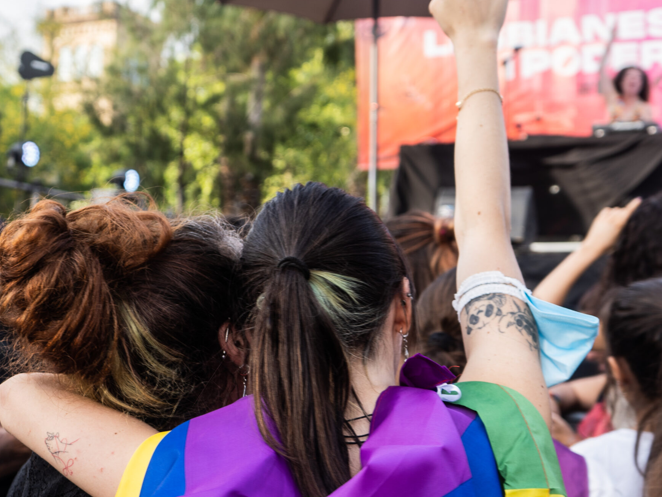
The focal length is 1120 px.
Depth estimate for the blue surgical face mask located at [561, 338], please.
1.22 m

